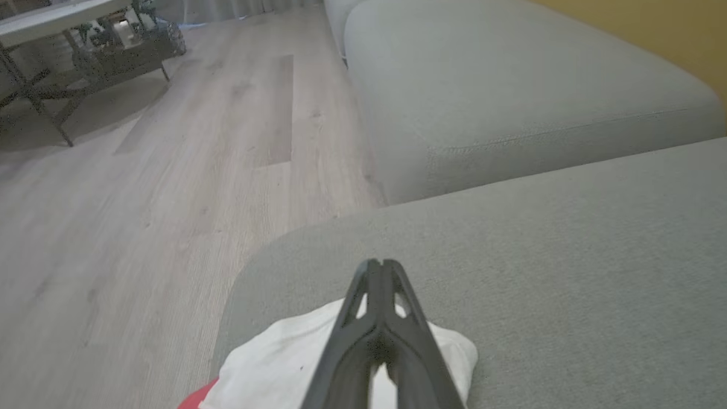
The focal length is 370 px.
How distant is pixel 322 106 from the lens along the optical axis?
1521 millimetres

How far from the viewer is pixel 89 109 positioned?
1889 millimetres

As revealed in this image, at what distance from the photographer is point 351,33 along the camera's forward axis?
120.0cm

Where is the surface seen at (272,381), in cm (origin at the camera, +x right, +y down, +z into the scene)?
(-6.2, 11.9, 24.5)

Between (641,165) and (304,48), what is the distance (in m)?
2.08

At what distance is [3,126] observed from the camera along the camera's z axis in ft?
6.22

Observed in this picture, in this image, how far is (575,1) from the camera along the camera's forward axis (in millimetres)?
934

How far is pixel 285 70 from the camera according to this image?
6.282ft

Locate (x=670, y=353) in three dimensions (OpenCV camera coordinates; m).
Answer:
(0.208, 0.101, 0.232)

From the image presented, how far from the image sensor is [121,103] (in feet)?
6.22

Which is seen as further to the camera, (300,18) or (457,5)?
(300,18)

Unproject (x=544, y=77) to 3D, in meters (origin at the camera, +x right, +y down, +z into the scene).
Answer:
(0.316, -0.224, 0.629)

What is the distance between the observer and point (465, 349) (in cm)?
25.5

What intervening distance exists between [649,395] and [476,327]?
4.54 inches

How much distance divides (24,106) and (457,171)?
2675mm

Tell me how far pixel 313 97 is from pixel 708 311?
1536 mm

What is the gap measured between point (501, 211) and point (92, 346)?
0.93 m

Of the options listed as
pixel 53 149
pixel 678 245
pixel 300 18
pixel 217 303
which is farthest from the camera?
pixel 300 18

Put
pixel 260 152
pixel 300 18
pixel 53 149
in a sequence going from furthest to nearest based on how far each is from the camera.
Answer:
pixel 300 18
pixel 53 149
pixel 260 152

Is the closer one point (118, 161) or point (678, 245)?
point (678, 245)

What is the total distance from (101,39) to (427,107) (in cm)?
235.4

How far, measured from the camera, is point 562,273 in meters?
0.30
